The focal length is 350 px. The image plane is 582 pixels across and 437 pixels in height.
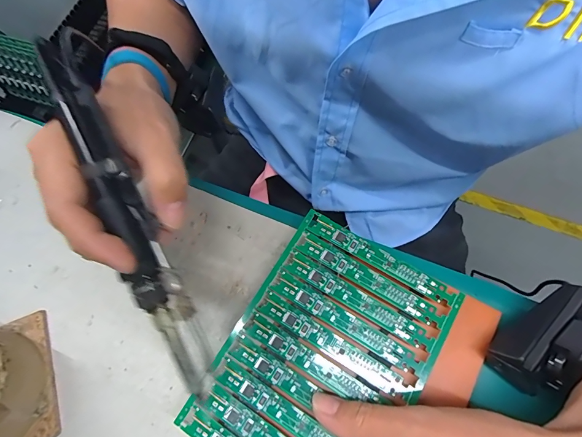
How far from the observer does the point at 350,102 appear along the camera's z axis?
0.319 metres

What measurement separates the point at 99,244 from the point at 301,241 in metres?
0.130

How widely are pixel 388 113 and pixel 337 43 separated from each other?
0.079 metres

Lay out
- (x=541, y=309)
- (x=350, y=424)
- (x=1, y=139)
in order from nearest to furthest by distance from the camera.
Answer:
(x=350, y=424), (x=541, y=309), (x=1, y=139)

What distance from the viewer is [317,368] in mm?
226

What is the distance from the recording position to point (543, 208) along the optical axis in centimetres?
91.2

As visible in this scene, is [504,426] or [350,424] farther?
[350,424]

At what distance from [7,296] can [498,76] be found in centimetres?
39.1

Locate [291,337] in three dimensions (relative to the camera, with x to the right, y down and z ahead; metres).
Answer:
(0.001, 0.079, 0.232)

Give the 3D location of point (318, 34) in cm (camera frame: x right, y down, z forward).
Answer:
(2.1, -14.0, 26.4)

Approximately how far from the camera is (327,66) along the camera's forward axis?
0.286 meters

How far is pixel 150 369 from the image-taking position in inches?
9.56

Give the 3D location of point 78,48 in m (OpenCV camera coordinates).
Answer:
(-0.448, -0.359, 0.733)

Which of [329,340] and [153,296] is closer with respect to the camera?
[153,296]

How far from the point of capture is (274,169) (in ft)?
1.524

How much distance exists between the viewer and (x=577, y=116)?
0.750 feet

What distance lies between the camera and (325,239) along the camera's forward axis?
0.836 feet

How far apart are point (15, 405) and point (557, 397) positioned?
332mm

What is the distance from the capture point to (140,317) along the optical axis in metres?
0.256

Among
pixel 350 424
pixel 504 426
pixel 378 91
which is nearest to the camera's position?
pixel 504 426

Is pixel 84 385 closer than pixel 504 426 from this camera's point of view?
No

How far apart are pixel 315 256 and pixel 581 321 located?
0.163 metres

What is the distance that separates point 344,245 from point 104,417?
7.84 inches
